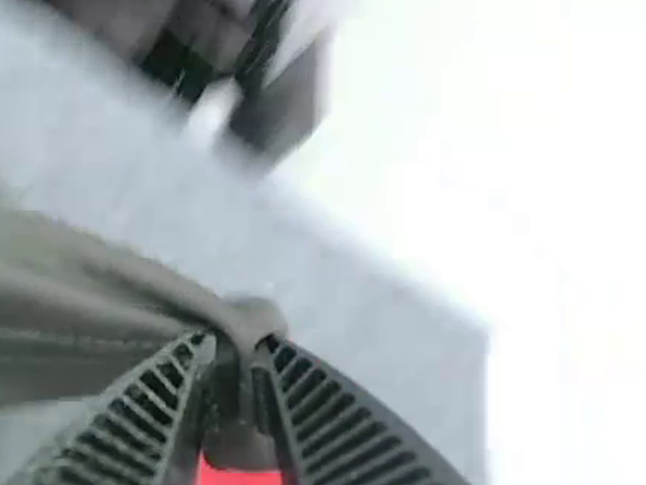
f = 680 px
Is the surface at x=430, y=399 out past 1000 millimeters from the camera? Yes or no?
no
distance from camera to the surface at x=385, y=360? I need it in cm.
61.7 centimeters
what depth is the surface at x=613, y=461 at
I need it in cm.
56.1 centimeters
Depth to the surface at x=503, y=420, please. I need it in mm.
666 millimeters
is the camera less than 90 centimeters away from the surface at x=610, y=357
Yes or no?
yes
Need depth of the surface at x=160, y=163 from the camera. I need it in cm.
54.0 centimeters
